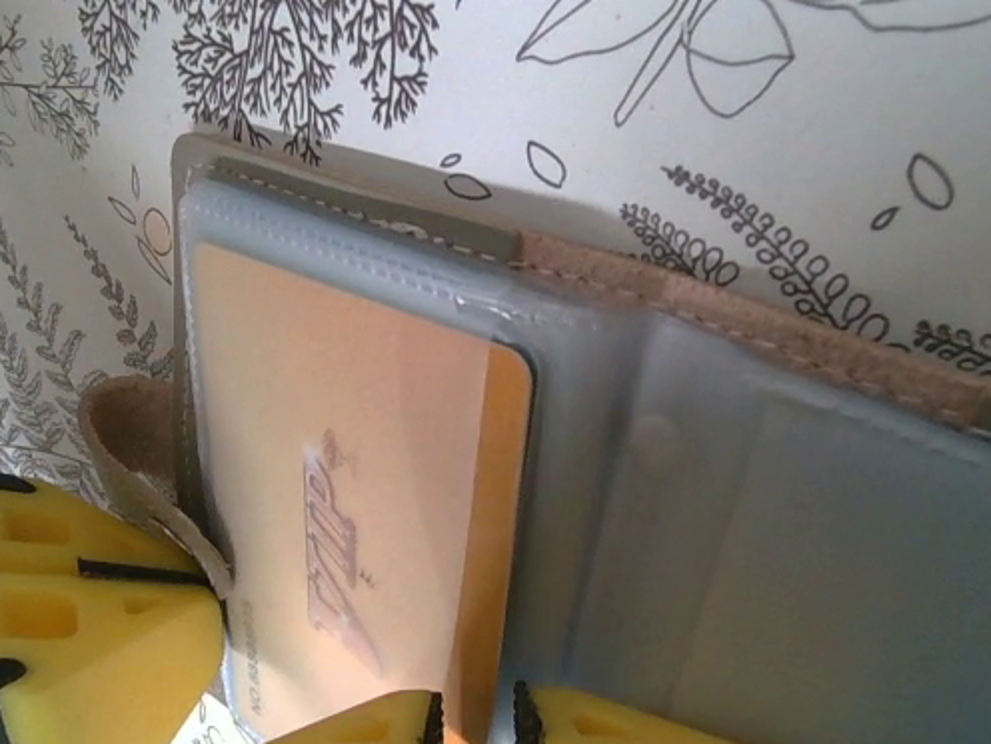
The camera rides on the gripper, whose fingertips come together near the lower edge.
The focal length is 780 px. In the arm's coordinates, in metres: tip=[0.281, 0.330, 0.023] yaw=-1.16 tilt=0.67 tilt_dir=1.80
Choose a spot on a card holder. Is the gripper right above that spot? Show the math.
Card holder: at (792, 537)
Spot straight below the gripper: (481, 722)
Error right in the image: about 0.031 m
Error up in the image: about 0.034 m
Image right, in the arm's axes = (cos(yaw), sin(yaw)) = (cos(-1.16), sin(-1.16)) = (0.399, -0.917)
Image up, in the arm's axes = (-sin(yaw), cos(yaw)) = (0.917, 0.399)
Move = error right * image right + error up * image up = 0.031 * (0.399, -0.917) + 0.034 * (0.917, 0.399) = (0.044, -0.015) m
New position = tip + move = (0.281, 0.330) + (0.044, -0.015) = (0.325, 0.315) m
Length of the move = sqrt(0.044^2 + (-0.015)^2) = 0.046 m
Lined up (within 0.02 m)? 0.046 >= 0.02, so no
